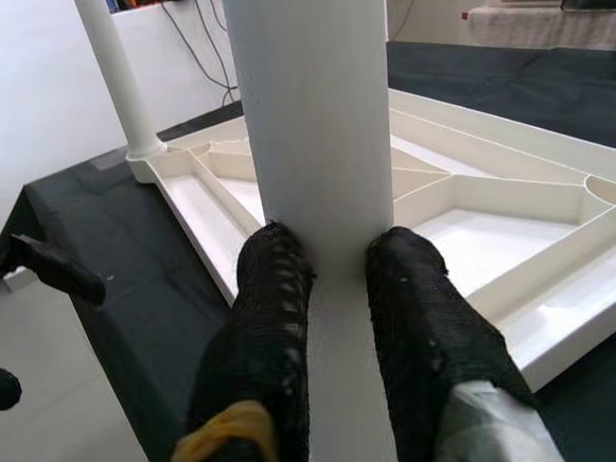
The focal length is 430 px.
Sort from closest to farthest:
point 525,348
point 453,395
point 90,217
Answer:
1. point 453,395
2. point 525,348
3. point 90,217

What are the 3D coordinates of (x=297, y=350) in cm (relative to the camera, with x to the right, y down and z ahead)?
(-0.2, 1.8, 6.4)

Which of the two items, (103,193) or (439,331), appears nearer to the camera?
(439,331)

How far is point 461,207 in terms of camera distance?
0.314 meters

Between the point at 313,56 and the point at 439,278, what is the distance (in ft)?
0.153

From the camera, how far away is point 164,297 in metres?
0.316

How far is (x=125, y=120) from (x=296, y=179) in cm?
40.8

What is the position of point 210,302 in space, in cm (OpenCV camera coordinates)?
(-6.9, 5.1, 30.4)

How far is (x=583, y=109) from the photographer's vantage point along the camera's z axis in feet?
1.515

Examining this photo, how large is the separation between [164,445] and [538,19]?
944mm

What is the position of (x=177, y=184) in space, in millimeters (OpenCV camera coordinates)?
(-137, -49, 448)

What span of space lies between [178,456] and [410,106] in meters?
0.449

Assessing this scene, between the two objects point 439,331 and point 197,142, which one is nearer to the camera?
point 439,331

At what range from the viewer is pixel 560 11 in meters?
0.796

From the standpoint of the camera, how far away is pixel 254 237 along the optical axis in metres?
0.093

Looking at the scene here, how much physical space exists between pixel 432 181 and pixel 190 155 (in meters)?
0.260

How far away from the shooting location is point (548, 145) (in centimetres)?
32.2

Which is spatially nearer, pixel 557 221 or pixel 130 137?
pixel 557 221

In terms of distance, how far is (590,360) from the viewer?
0.652 ft

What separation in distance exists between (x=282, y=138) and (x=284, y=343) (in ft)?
0.139

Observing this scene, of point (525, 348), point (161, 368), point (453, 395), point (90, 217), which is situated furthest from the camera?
point (90, 217)

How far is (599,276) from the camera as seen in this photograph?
0.224m

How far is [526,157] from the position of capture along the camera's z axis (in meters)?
0.329
